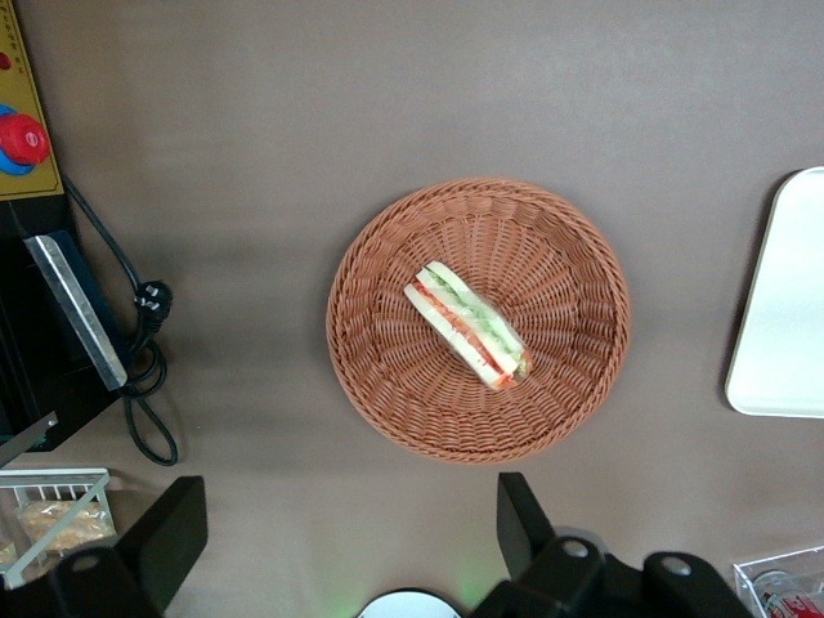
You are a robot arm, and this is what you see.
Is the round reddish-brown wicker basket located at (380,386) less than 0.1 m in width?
No.
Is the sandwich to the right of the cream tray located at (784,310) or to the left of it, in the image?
Left.
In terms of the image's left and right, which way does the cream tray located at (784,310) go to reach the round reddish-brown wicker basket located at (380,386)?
Left.
